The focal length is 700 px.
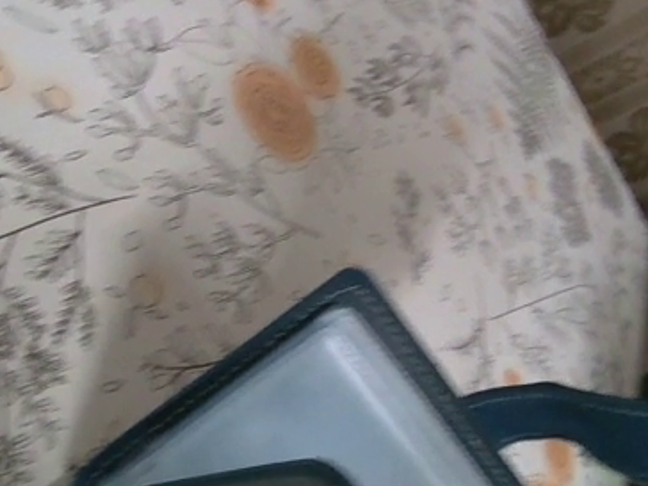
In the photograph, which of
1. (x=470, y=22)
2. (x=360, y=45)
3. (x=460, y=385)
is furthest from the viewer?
(x=470, y=22)

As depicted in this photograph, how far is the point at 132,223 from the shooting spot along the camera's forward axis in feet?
0.594

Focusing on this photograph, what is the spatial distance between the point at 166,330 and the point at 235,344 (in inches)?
0.94

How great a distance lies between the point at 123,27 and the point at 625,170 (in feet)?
1.669

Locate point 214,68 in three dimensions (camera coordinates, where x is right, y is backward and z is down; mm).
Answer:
(-37, -231, -58)

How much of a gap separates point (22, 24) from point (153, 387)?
100mm

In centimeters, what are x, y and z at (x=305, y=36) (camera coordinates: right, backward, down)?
(-0.8, -28.3, -8.2)

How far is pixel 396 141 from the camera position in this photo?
0.308 meters

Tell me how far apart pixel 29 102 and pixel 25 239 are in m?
0.038

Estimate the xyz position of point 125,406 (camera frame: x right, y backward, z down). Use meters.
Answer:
(-0.047, -0.160, 0.039)

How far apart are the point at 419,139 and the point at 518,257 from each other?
0.088 m

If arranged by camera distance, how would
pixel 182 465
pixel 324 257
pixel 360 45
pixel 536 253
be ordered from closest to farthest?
pixel 182 465 < pixel 324 257 < pixel 360 45 < pixel 536 253

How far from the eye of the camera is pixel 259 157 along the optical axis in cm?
23.2

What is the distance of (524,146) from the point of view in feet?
1.397

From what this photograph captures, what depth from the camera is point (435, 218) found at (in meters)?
0.311

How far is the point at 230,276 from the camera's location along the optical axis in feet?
0.664

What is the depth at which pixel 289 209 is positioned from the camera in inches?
9.24

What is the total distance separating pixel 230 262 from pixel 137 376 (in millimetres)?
51

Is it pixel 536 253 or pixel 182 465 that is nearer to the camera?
pixel 182 465

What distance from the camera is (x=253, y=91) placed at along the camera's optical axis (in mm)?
243

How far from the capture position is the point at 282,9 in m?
0.276

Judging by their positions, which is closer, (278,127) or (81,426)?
(81,426)
